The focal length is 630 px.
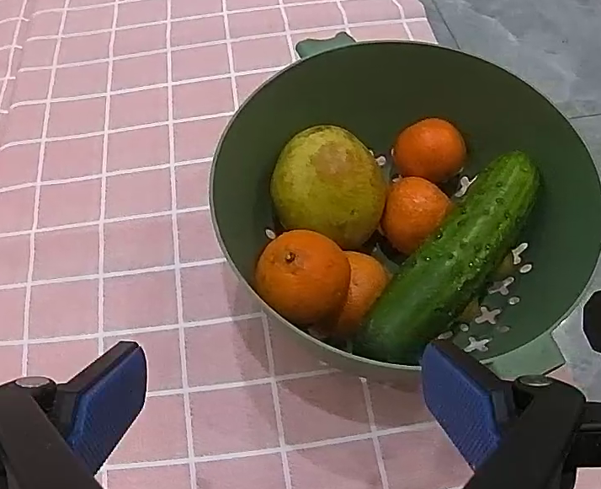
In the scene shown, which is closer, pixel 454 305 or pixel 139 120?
pixel 454 305

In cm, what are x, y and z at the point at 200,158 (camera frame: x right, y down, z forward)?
(-6.6, -5.7, 41.3)

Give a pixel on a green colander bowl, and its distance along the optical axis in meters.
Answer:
(566, 146), 0.325 meters

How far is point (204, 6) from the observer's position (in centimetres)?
50.2

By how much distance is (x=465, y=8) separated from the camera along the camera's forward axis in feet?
3.70

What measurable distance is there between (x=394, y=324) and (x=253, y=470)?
10.6cm

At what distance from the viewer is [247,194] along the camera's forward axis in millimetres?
326

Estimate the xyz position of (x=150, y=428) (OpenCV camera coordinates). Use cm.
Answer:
(-7.9, 9.8, 31.9)

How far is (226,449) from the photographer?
313 millimetres

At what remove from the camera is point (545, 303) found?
31.2 centimetres

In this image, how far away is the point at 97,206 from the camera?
1.296 feet

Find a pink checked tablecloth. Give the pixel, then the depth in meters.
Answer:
(29, 113), 0.440 meters

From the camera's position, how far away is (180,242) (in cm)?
37.9

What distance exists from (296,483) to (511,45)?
3.220ft

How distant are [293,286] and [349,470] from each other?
0.10 m

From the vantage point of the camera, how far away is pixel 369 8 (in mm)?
496

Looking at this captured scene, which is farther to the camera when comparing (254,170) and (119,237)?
(119,237)

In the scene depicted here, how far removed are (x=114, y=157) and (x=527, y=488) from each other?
38.8cm

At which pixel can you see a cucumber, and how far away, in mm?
(454,260), 295 mm

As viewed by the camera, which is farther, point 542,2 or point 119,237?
point 542,2

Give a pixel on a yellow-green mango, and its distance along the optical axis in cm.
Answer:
[325,185], 32.5 cm
